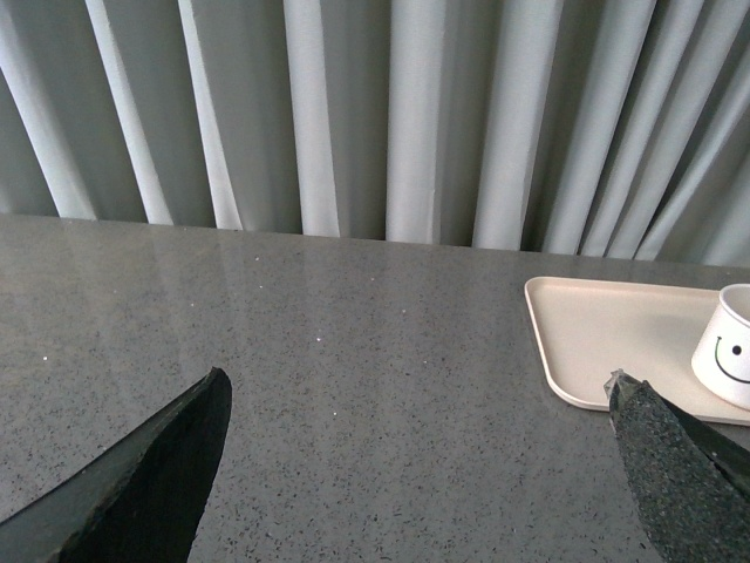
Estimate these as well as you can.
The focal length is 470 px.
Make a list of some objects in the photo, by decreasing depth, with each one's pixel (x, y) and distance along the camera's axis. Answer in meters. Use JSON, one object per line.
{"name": "gray curtain", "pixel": [613, 128], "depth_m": 0.555}
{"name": "beige tray", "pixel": [585, 331], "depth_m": 0.517}
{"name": "white smiley mug", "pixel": [721, 359], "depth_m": 0.416}

